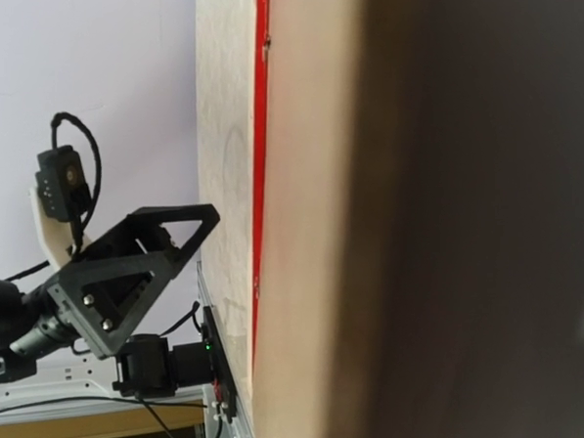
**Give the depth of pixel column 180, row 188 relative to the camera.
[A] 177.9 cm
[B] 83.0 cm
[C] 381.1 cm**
[B]

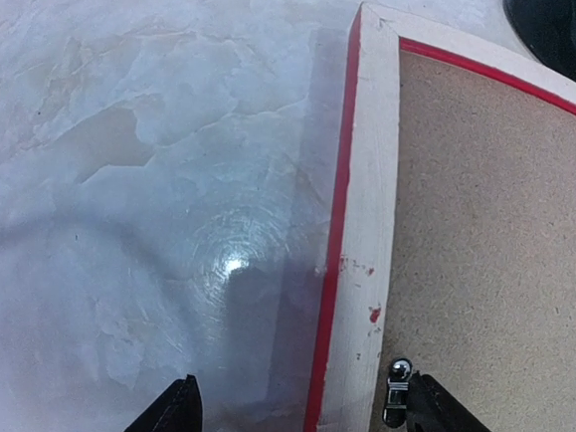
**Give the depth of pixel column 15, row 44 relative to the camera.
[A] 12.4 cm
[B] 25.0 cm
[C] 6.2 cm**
[A]

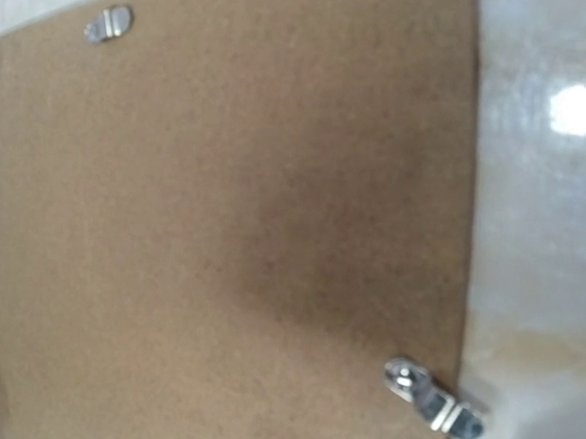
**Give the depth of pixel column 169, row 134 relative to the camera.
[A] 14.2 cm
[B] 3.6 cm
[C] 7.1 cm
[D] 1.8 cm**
[A]

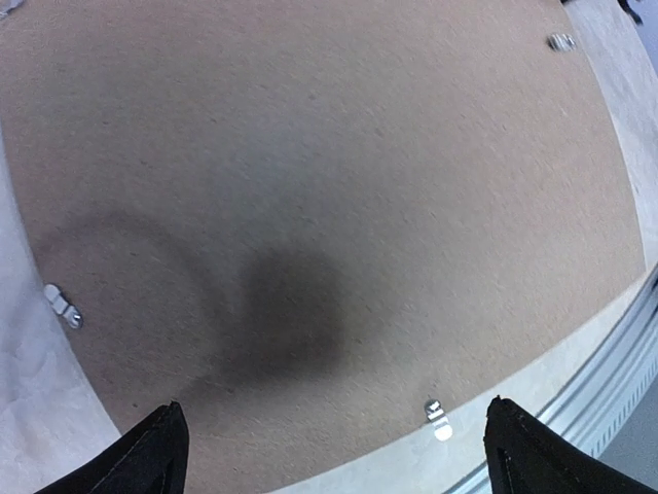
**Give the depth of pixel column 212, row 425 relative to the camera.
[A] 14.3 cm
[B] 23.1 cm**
[A]

